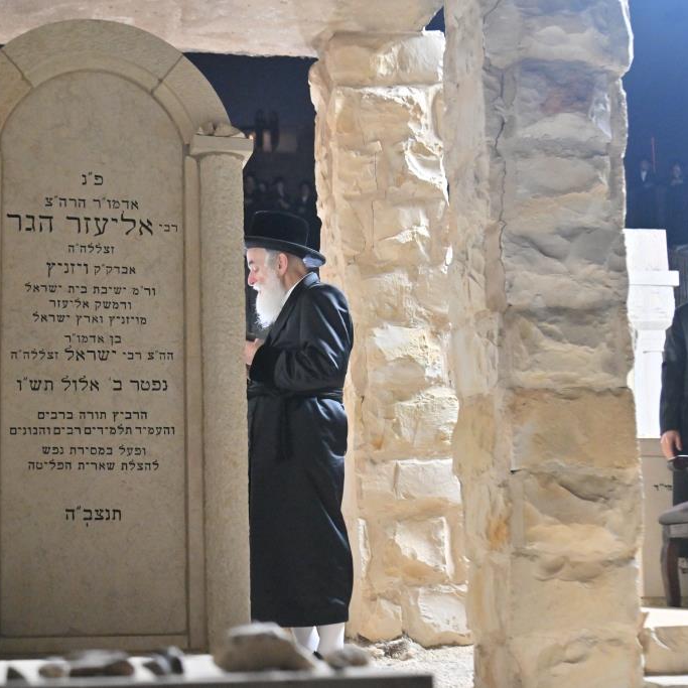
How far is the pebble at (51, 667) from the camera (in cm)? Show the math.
Endpoints: (38, 670), (69, 668)
Real size ≈ 4.1 cm
Apparent size = √((69 − 38)² + (670 − 668)²) = 31 px
Focal length ≈ 1570 px
Distance = focal length × real size ÷ apparent size = 1570 × 4.1 ÷ 31 = 207.6 cm
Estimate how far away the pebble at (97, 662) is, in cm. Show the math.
Endpoints: (68, 666), (133, 664)
Real size ≈ 8.4 cm
Apparent size = √((133 − 68)² + (666 − 664)²) = 65 px
Distance = focal length × real size ÷ apparent size = 1570 × 8.4 ÷ 65 = 202.9 cm
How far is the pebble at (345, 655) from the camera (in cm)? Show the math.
Endpoints: (323, 658), (371, 654)
Real size ≈ 6.2 cm
Apparent size = √((371 − 323)² + (658 − 654)²) = 48 px
Distance = focal length × real size ÷ apparent size = 1570 × 6.2 ÷ 48 = 202.8 cm
